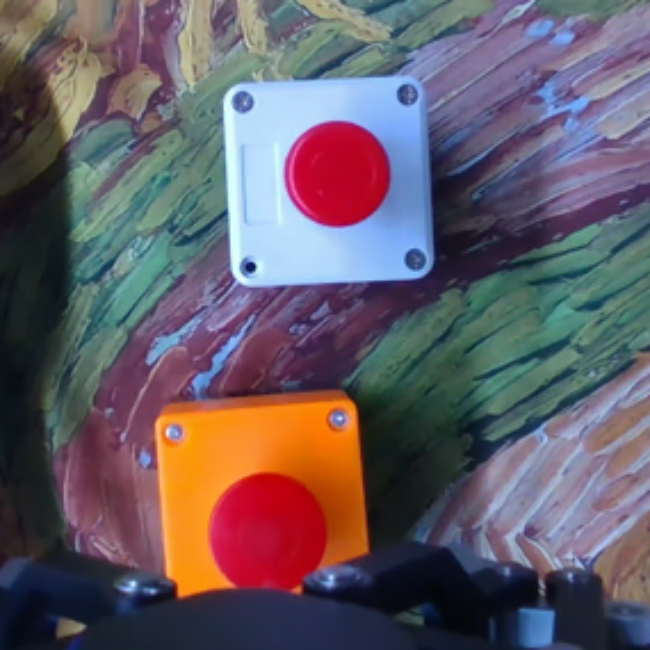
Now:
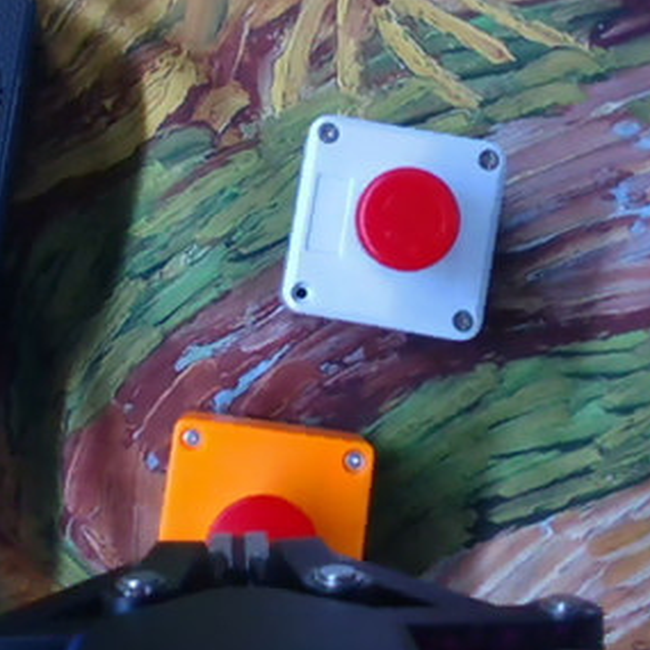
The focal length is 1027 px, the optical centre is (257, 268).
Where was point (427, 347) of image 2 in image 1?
[389, 287]
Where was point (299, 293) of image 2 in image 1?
[249, 267]
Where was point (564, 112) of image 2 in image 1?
[475, 25]
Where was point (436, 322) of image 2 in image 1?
[389, 266]
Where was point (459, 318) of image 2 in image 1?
[411, 257]
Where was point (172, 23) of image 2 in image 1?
[65, 19]
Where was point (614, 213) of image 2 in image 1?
[545, 114]
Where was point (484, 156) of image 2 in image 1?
[402, 91]
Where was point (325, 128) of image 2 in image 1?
[238, 98]
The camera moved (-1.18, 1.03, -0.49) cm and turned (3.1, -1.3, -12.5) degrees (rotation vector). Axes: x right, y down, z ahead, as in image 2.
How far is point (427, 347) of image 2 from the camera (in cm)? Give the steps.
Match in image 1: (389, 287)
Lens distortion: small
Without the rotation = (389, 287) rotated by (-3.1, 1.3, 12.5) degrees = (400, 373)
Disparity in x = 400 - 427 = -27 px
Pixels from centre = 400 - 257 = 143 px
Depth = (focal length · move right - pixels from centre · move ahead) / disparity = (1027 · (-1.18) - 143 · (-0.49)) / (-27) = (-1211.86 - (-70.07)) / (-27) = -1141.79 / (-27) = 42.3 cm
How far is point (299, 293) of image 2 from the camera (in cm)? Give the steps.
Match in image 1: (249, 267)
Lens distortion: small
Without the rotation = (249, 267) rotated by (-3.1, 1.3, 12.5) degrees = (266, 323)
Disparity in x = 266 - 299 = -33 px
Pixels from centre = 266 - 257 = 9 px
Depth = (focal length · move right - pixels from centre · move ahead) / disparity = (1027 · (-1.18) - 9 · (-0.49)) / (-33) = (-1211.86 - (-4.41)) / (-33) = -1207.45 / (-33) = 36.6 cm
